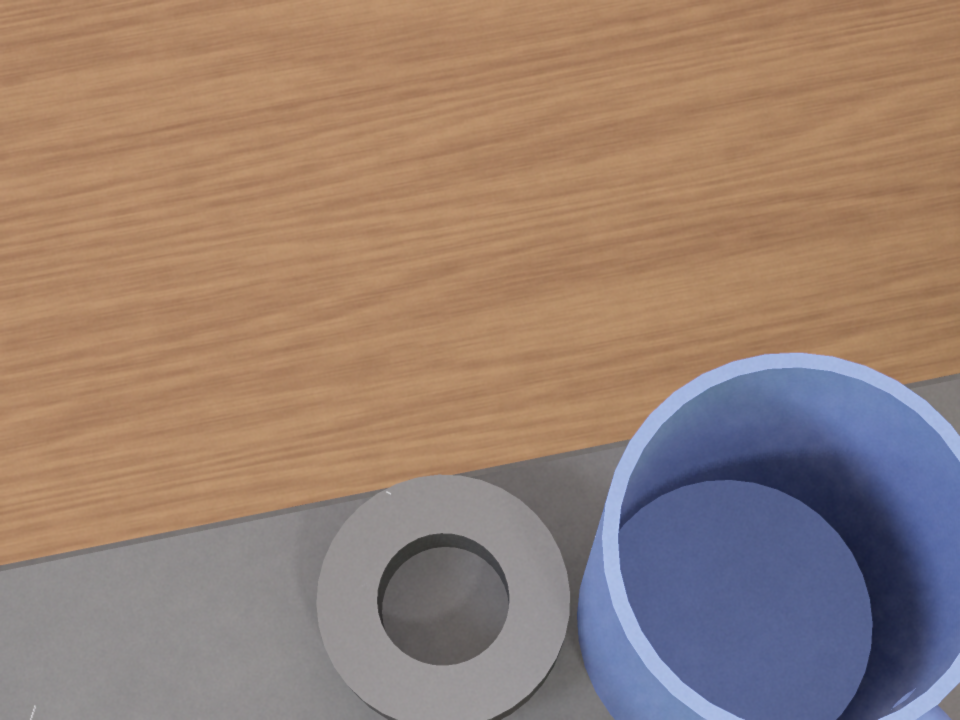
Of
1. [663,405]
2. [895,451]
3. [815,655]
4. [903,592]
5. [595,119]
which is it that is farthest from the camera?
[595,119]

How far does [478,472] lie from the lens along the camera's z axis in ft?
1.432

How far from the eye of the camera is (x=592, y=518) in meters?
0.432

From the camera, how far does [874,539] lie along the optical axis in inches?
15.79

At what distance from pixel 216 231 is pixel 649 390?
1.149 ft

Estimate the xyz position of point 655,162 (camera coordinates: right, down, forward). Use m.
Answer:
(0.135, -0.152, 1.301)

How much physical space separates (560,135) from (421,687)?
94.4 centimetres

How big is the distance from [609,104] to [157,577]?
37.02 inches

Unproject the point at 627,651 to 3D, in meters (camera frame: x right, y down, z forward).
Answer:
(0.029, 0.056, 0.327)

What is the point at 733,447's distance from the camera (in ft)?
1.297

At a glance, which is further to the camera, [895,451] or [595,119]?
[595,119]

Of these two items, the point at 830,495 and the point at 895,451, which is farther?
the point at 830,495

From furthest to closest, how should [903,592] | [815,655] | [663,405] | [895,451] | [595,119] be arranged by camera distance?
[595,119], [815,655], [903,592], [895,451], [663,405]

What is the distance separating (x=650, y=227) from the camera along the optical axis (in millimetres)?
1286

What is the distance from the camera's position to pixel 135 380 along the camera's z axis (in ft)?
4.120

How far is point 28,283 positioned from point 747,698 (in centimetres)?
96.5

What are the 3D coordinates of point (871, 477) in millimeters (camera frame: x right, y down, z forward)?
(87, 26, 377)

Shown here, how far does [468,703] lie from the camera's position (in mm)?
400

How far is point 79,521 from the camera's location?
4.023ft

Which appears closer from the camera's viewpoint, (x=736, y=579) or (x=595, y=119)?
(x=736, y=579)

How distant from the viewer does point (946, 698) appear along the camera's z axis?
1.372 feet

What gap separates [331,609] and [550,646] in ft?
0.175

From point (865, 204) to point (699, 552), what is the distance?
35.93 inches
